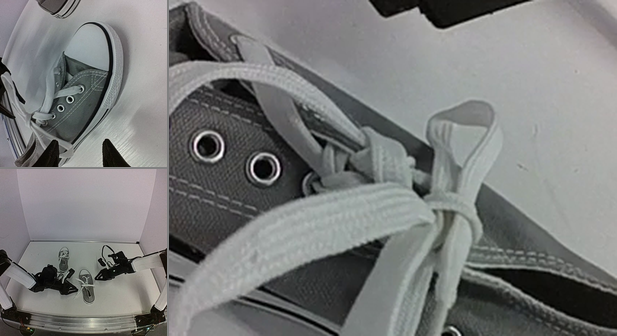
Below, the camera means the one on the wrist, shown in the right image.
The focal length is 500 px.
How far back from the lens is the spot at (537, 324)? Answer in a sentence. Looking through the camera, the spot at (537, 324) is about 5.2 inches away.
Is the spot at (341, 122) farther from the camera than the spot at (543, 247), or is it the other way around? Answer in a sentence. Between the spot at (543, 247) and the spot at (341, 122), the one that lies farther from the camera is the spot at (543, 247).
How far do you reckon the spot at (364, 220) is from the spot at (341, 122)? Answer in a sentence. From the spot at (364, 220) to the spot at (341, 122) it is 1.4 inches.
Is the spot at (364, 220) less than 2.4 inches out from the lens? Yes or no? no
